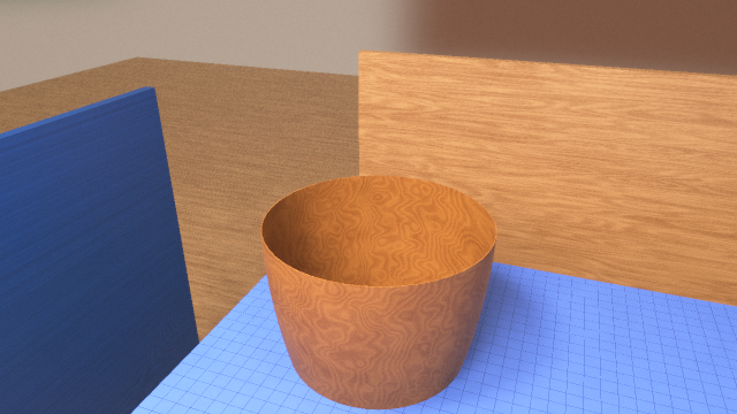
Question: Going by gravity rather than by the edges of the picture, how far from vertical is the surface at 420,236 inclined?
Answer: 6 degrees

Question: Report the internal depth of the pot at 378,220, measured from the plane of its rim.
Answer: 17 cm

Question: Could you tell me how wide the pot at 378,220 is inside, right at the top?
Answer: 26 cm

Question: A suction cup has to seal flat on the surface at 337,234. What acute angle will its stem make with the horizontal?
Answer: 6 degrees

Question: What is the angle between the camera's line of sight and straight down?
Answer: 64 degrees

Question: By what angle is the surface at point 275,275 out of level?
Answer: 87 degrees

